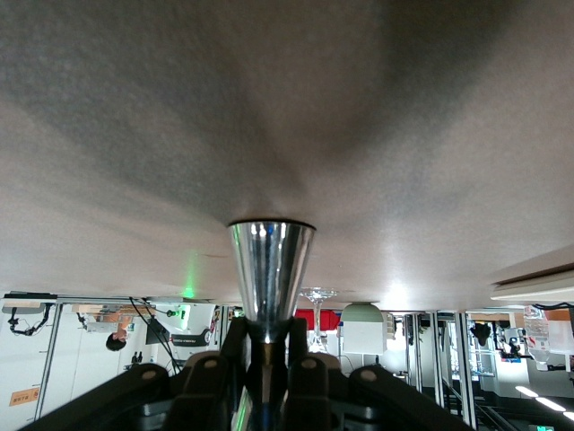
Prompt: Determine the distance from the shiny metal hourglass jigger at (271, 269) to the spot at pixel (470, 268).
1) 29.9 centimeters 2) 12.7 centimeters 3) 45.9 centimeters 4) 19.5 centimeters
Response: 4

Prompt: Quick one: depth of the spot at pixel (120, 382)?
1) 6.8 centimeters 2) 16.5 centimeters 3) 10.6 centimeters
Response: 3

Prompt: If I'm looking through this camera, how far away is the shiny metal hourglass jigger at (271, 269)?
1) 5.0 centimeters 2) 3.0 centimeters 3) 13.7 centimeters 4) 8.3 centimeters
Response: 3

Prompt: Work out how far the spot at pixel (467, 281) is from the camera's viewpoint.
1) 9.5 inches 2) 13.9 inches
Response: 2

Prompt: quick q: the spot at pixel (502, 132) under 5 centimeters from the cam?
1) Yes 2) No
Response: 2

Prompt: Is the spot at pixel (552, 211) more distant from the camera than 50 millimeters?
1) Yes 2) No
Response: 1

